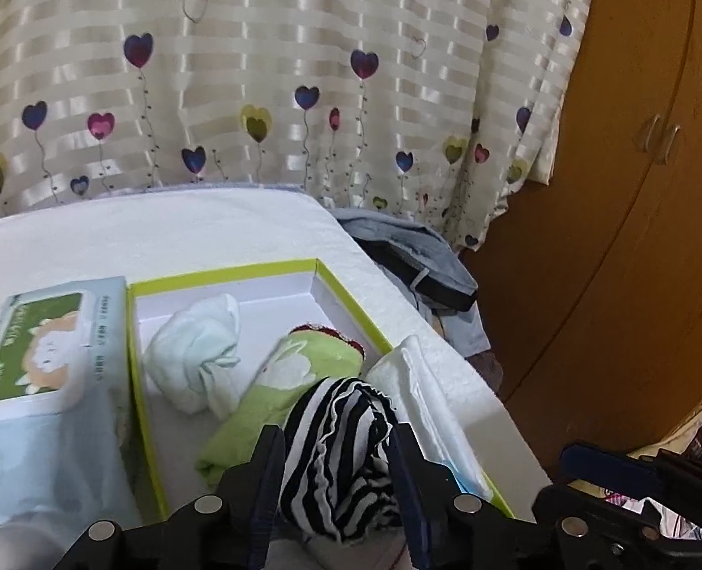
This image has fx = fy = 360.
Quick one: depth of point <224, 156>? I need it in cm.
59.7 centimetres
If you measured from the camera, would point <87, 105> or point <399, 311> be closer?
point <399, 311>
How far is point <490, 447> from where the picture was taken? I need it in cm.
21.9 centimetres
Point <595, 261> is how far from the camera? I need it in cm.
72.5 centimetres
Where along the depth axis is point <562, 569>, counting from the camera? I need it in cm.
4.7 centimetres
Could you estimate how far point <72, 324> is from the camera? I need it in cm.
14.2 centimetres
How far is it from point <72, 324> over to point <399, 311>? I need it in cm.
25.5 centimetres
